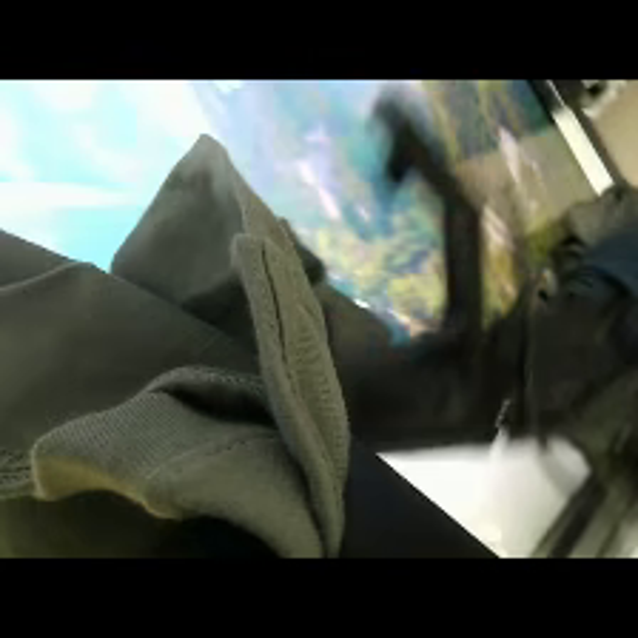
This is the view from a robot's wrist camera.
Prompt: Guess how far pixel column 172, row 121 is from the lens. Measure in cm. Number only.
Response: 51.9

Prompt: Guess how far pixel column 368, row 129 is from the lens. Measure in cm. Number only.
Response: 65.4

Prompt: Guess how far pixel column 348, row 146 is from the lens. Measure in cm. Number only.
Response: 62.8

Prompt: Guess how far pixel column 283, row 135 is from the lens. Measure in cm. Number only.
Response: 58.3

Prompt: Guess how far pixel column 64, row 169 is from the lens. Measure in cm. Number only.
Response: 45.2

